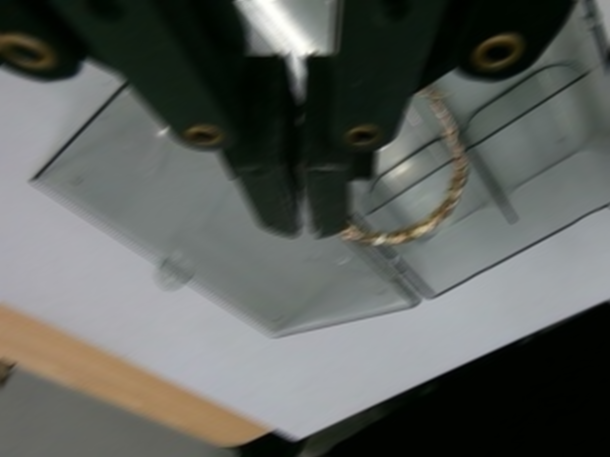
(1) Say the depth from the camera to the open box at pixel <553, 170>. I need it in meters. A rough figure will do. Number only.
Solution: 0.22
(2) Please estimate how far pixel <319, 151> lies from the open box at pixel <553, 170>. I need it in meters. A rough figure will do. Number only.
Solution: 0.20
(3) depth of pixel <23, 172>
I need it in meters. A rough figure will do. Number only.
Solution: 0.23
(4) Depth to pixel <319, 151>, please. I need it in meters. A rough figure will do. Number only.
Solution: 0.08
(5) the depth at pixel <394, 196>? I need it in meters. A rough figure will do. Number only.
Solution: 0.23
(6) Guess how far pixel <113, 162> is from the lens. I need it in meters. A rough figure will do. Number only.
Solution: 0.22
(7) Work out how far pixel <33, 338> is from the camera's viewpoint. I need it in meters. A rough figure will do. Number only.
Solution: 0.34
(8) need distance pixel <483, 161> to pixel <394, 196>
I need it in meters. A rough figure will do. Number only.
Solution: 0.05
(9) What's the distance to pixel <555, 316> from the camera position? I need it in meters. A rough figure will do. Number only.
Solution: 0.31
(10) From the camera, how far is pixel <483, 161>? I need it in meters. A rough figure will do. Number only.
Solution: 0.22
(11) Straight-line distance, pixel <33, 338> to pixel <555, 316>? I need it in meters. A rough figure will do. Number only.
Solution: 0.41
